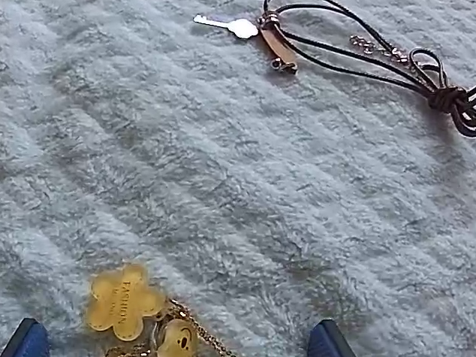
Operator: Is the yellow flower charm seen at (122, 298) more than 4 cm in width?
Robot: No.
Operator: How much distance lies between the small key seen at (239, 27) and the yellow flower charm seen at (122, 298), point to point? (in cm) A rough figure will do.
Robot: 12 cm.
